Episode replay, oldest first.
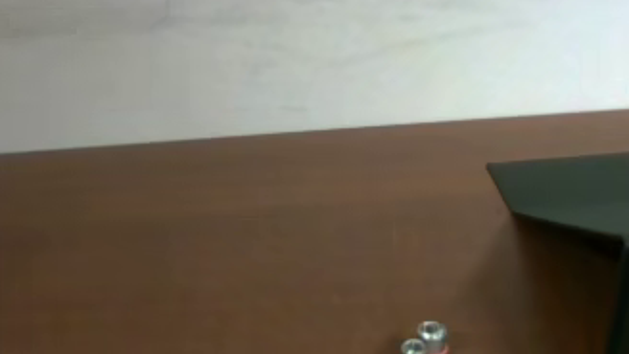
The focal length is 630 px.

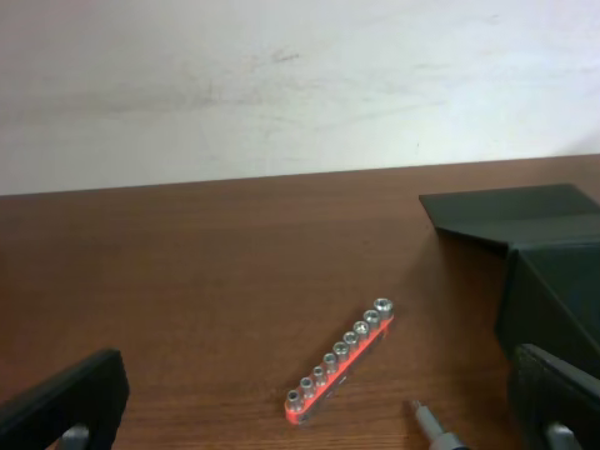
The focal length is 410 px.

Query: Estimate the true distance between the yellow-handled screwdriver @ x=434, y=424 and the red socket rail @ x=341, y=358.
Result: 7.6cm
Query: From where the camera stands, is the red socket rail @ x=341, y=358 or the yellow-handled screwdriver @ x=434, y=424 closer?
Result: the yellow-handled screwdriver
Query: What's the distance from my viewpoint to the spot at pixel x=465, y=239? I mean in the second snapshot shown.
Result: 43.7cm
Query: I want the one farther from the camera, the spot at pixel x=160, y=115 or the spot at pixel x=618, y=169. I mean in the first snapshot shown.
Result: the spot at pixel x=160, y=115
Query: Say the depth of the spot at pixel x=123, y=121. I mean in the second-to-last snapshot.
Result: 63.7cm
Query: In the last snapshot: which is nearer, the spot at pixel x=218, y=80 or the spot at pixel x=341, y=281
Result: the spot at pixel x=341, y=281
